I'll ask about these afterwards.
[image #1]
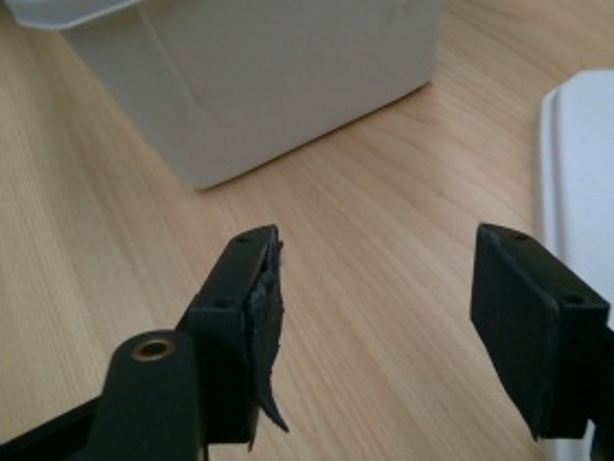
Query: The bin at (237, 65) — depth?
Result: 8 inches
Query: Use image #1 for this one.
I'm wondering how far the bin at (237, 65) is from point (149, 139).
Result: 2 inches
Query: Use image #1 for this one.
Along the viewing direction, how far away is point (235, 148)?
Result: 10 inches
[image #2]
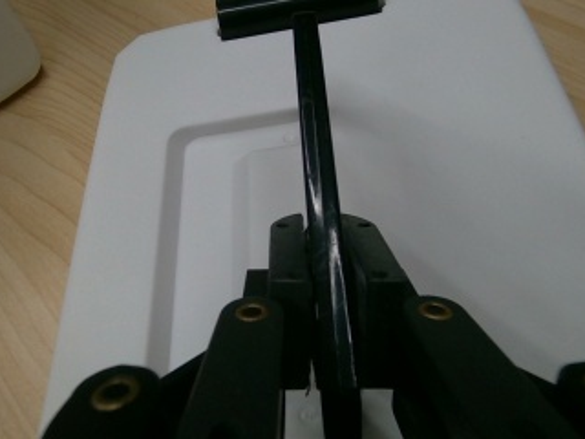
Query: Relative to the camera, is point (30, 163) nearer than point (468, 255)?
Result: no
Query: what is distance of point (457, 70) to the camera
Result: 6 inches
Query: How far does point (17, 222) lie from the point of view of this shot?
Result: 7 inches
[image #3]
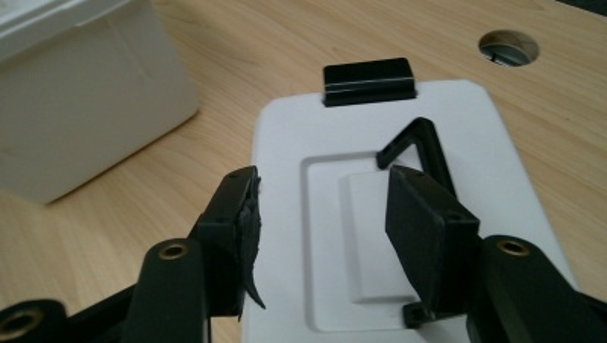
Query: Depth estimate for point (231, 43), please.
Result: 14 inches
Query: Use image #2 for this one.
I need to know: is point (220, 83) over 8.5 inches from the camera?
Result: no
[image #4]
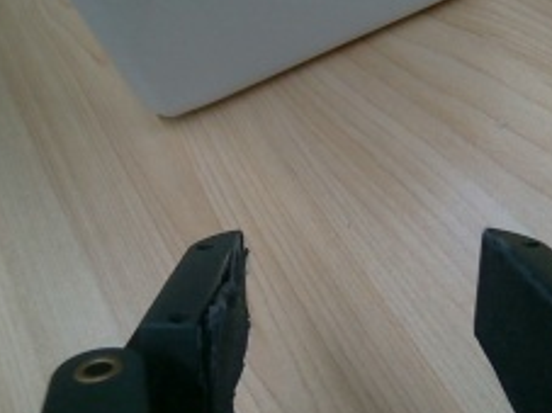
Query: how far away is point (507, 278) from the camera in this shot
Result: 3 inches
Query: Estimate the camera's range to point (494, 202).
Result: 7 inches
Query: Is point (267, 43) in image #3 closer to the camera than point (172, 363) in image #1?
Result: no
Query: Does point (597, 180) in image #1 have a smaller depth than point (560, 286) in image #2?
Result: no
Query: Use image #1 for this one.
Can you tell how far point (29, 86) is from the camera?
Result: 14 inches
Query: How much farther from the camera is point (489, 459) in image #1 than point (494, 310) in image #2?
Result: 3 inches
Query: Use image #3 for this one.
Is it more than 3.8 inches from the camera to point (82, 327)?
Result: no
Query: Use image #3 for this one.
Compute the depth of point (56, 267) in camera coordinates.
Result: 9 inches
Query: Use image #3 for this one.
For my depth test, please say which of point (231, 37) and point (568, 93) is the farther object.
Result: point (231, 37)
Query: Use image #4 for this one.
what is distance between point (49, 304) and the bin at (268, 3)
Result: 5 inches
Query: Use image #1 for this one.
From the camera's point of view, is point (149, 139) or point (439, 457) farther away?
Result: point (149, 139)
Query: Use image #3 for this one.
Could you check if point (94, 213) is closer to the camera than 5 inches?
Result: no
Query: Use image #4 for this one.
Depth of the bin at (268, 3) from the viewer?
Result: 7 inches
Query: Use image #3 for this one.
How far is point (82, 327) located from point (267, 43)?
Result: 13 inches
